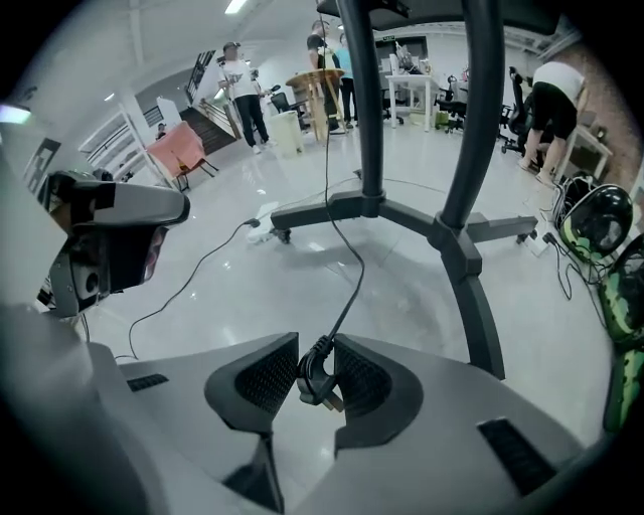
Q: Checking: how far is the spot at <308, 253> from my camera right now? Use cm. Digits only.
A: 45.4
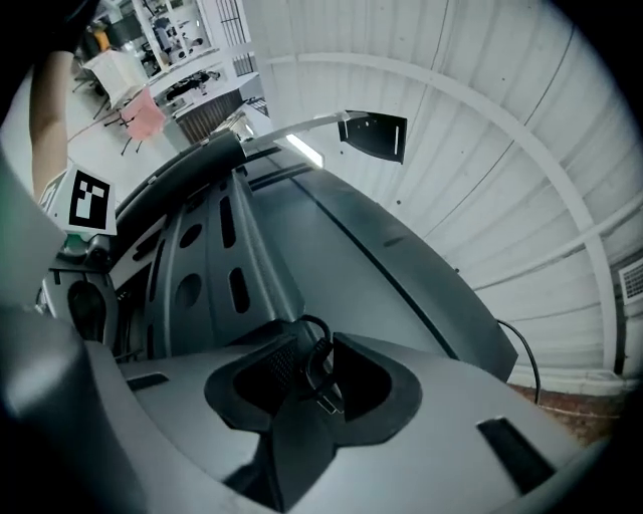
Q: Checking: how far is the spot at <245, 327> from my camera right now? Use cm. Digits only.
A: 8.7
